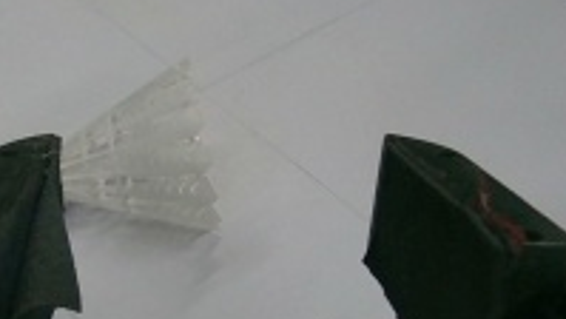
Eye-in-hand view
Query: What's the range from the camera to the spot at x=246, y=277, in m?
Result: 0.227 m
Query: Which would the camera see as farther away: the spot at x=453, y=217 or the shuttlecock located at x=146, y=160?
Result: The shuttlecock located at x=146, y=160
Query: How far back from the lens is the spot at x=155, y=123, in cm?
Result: 20.0 cm
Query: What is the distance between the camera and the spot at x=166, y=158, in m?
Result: 0.198 m
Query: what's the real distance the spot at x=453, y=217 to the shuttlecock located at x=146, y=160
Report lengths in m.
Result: 0.128 m
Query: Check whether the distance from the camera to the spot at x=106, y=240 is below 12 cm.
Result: No
